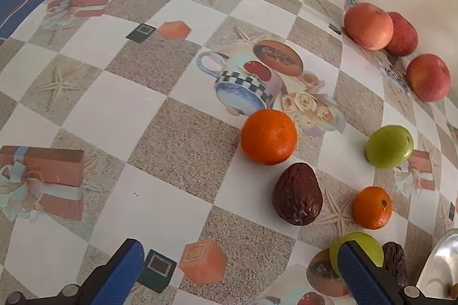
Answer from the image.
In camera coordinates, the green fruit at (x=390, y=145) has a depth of 169 millimeters.
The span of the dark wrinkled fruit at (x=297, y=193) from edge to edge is 33 millimeters.
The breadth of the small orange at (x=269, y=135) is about 38 millimeters.
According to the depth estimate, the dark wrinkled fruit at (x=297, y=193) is 142 millimeters from the camera.
